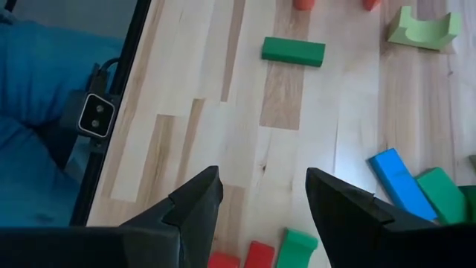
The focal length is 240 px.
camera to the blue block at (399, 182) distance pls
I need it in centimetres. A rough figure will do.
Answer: 24
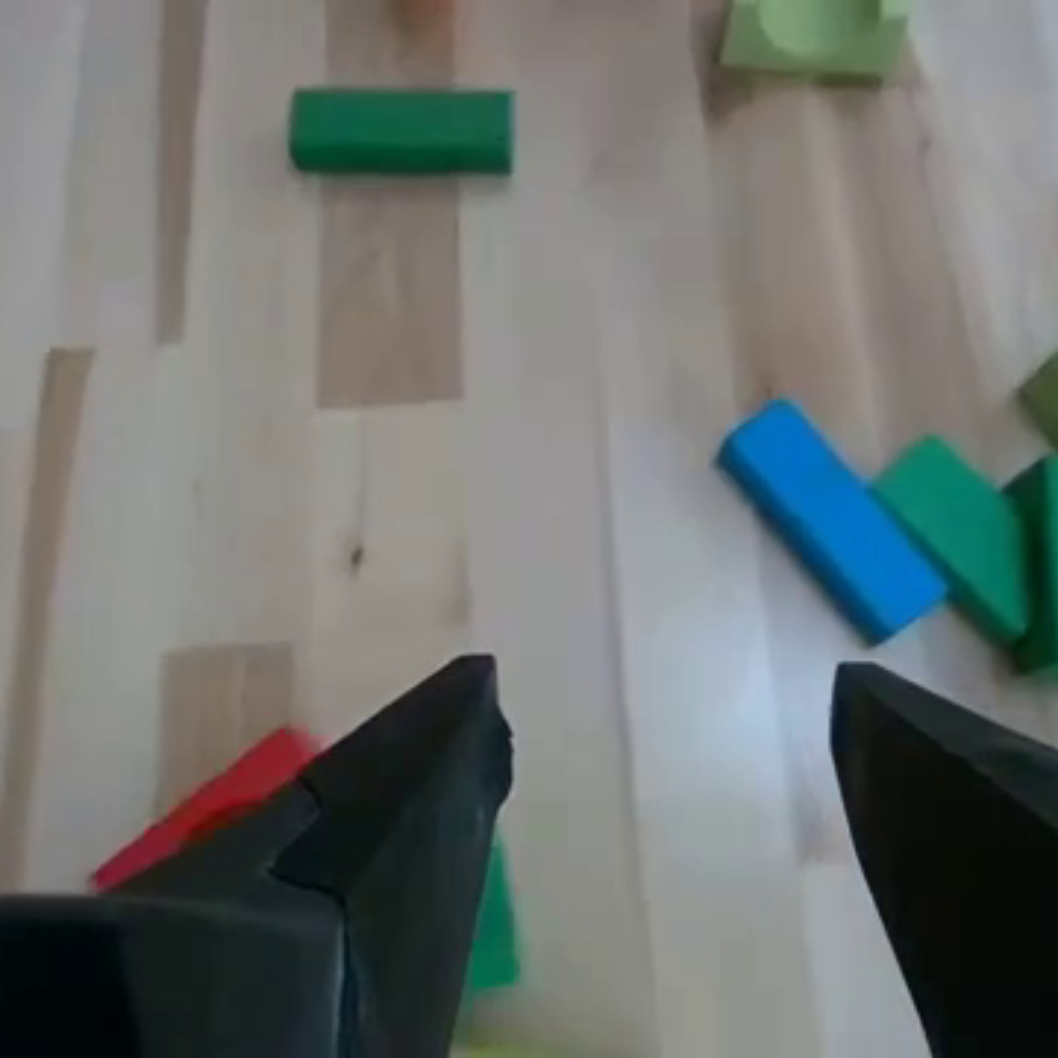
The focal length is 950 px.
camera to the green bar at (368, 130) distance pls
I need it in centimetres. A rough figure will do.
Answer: 31
